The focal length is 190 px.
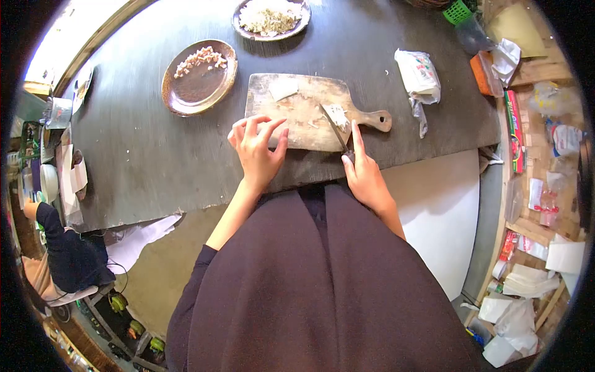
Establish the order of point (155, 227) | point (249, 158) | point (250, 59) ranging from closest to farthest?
point (249, 158) < point (250, 59) < point (155, 227)

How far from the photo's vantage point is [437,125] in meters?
0.40

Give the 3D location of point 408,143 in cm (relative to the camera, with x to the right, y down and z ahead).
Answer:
(26.2, -9.7, 40.6)

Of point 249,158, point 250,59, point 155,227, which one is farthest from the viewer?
point 155,227

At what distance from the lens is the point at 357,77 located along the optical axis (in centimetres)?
37.8

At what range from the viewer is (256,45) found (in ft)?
1.15

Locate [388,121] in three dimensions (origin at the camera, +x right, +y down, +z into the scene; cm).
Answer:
(19.8, -14.0, 38.5)

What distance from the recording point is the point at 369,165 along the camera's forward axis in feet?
1.06

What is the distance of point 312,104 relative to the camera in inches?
14.55

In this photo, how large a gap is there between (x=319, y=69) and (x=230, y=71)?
195mm

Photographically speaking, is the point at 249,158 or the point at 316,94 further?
the point at 316,94

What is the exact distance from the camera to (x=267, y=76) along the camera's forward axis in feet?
1.15

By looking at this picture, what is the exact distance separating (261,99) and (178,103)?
7.63 inches

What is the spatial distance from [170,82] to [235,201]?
13.11 inches

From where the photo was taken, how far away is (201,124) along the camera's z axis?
14.54 inches

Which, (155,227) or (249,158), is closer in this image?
(249,158)

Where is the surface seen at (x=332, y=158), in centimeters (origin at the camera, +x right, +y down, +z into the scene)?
(6.8, -5.5, 40.5)

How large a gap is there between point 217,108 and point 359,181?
1.077 ft

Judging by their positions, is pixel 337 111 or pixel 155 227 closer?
pixel 337 111

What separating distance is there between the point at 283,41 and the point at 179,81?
264 mm

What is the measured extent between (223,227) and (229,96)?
27.5 cm

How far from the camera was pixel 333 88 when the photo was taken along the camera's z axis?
1.197 feet

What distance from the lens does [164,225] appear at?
1063mm
